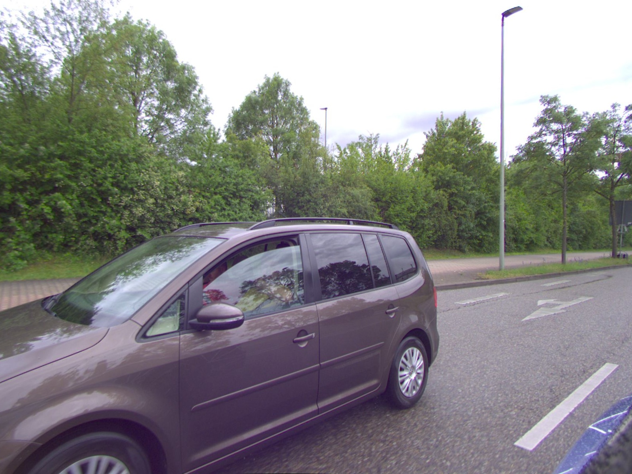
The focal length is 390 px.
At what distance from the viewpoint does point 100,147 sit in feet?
40.3

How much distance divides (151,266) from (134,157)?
11883mm

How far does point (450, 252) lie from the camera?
26.7 m

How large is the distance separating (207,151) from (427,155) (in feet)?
60.0

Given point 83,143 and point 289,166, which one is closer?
point 83,143

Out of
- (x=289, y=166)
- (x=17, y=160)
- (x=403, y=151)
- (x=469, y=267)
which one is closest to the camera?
(x=17, y=160)

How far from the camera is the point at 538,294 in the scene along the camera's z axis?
35.6ft

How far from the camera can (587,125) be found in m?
18.4

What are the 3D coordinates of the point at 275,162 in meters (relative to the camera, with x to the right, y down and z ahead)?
(-2.25, -3.98, 21.64)

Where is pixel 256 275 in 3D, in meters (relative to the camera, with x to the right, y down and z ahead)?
(-0.61, 0.38, 3.94)

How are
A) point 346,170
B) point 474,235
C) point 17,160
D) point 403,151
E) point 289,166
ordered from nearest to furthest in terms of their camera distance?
point 17,160 < point 289,166 < point 346,170 < point 403,151 < point 474,235

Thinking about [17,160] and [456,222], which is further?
[456,222]

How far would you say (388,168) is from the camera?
24.8 m

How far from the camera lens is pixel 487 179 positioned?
3029 centimetres

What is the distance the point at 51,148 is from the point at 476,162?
2670 cm

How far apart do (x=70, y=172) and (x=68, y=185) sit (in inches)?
21.8

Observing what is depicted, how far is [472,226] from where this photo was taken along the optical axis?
95.9 ft

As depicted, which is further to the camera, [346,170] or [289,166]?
[346,170]

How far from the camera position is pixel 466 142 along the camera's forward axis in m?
28.4

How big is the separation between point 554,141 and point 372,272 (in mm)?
19913

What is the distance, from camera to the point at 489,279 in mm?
13755

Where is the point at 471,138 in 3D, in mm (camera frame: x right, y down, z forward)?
(10858, -6638, 28353)

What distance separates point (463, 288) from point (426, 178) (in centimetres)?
1450
